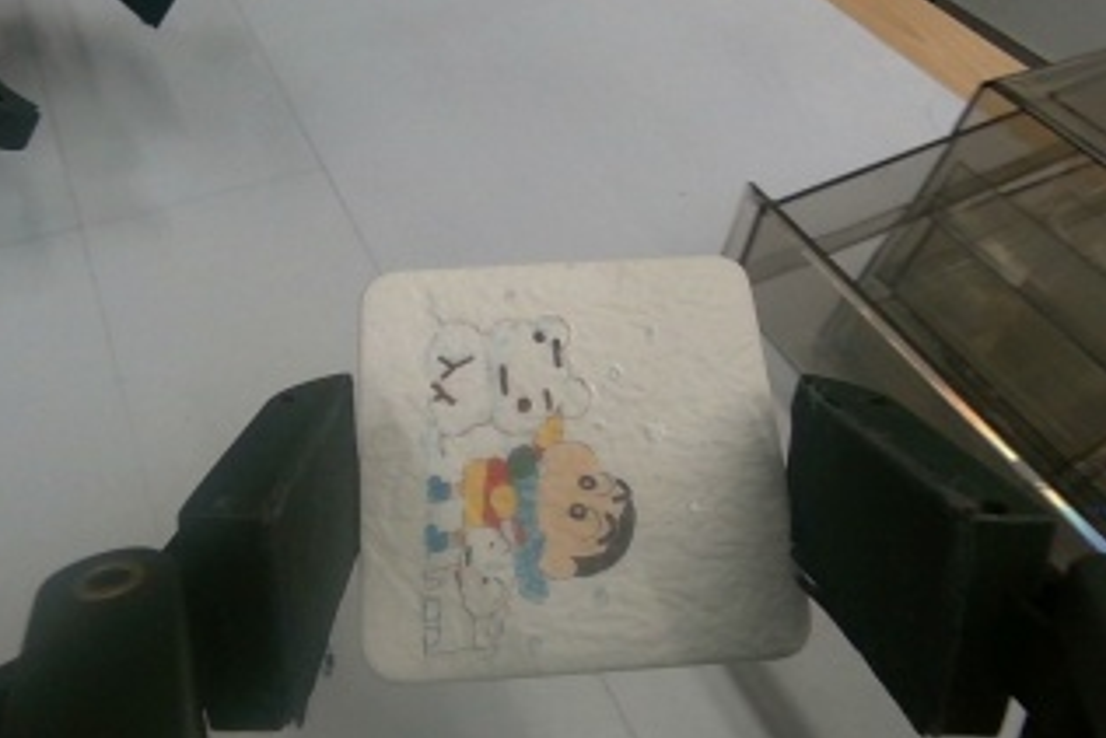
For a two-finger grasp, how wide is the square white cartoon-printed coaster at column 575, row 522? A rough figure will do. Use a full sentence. The real-world width of the square white cartoon-printed coaster at column 575, row 522 is close to 49 mm.
